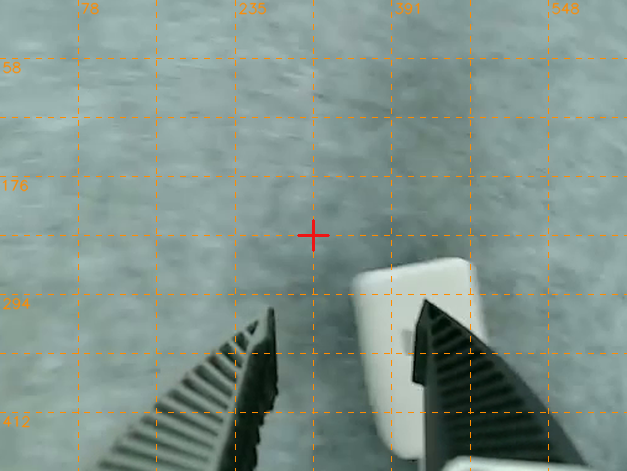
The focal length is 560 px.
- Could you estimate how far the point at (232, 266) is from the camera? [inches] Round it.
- About 7 inches
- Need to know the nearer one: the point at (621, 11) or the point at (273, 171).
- The point at (273, 171)
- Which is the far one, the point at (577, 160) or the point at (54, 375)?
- The point at (577, 160)
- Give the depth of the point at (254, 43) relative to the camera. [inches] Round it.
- About 7 inches
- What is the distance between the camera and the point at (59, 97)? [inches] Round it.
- About 7 inches
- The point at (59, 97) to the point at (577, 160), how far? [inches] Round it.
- About 7 inches
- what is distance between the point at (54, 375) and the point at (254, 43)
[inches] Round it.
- About 5 inches
